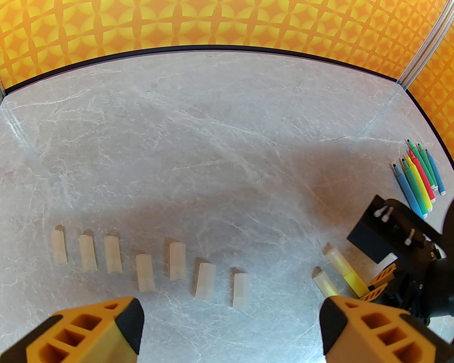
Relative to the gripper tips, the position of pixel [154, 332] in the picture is lower.
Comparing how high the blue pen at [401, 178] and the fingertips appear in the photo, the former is higher.
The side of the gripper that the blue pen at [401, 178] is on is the right.
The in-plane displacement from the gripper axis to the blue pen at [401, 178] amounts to 12.5 in right and 1.8 in down.
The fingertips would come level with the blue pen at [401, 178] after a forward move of 8.9 in.
